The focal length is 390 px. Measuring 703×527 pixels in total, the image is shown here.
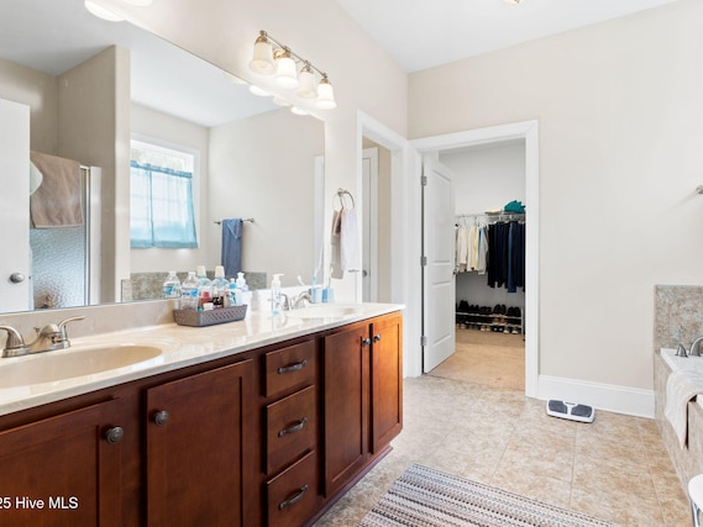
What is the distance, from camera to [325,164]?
2470 millimetres

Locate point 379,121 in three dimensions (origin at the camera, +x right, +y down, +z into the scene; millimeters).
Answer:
(227, -1120, 3073)

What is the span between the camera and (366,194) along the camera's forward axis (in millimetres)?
3706

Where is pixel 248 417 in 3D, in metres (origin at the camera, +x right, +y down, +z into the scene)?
(-0.32, 0.48, 1.22)

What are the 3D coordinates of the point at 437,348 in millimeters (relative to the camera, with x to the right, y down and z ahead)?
(854, 838, 3820)

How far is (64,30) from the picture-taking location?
4.25ft

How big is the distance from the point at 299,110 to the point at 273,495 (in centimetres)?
192

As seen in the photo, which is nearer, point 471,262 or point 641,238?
point 641,238

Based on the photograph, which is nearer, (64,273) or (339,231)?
(64,273)

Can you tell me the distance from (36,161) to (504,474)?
233cm

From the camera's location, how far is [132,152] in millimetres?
1503

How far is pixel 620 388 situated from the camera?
2.72m

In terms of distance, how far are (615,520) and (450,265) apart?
273 centimetres

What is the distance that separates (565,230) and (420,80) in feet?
5.92

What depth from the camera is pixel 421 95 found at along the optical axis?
3.48 meters

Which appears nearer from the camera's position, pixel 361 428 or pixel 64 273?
pixel 64 273

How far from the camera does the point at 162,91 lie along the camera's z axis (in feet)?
5.24

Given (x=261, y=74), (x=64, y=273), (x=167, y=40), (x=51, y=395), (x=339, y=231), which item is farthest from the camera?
(x=339, y=231)

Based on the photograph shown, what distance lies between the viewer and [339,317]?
1.75 m

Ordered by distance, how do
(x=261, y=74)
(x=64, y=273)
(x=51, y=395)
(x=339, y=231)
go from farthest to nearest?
1. (x=339, y=231)
2. (x=261, y=74)
3. (x=64, y=273)
4. (x=51, y=395)

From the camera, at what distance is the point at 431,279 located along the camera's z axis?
3641 mm

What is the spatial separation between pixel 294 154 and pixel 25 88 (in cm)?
127

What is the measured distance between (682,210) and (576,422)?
1.57m
